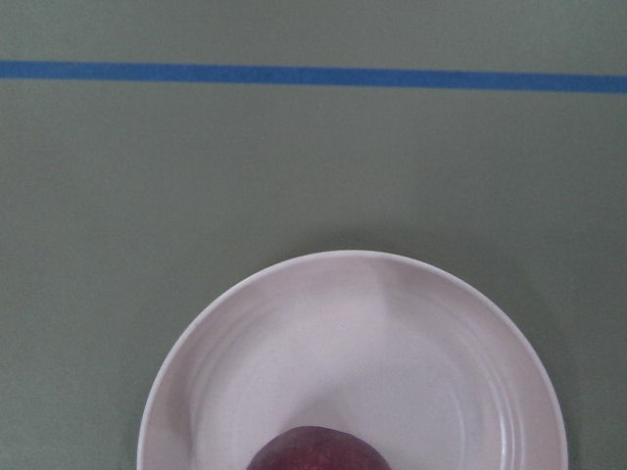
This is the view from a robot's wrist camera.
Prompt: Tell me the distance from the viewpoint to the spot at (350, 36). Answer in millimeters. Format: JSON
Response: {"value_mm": 233}

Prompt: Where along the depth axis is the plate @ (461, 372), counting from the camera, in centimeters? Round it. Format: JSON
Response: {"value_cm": 22}

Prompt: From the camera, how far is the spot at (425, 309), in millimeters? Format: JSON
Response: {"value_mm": 222}

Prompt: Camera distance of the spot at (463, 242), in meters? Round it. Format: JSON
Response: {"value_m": 0.23}

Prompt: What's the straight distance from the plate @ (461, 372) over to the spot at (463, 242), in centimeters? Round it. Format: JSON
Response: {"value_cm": 6}

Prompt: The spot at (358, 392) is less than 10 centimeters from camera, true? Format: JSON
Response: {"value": false}

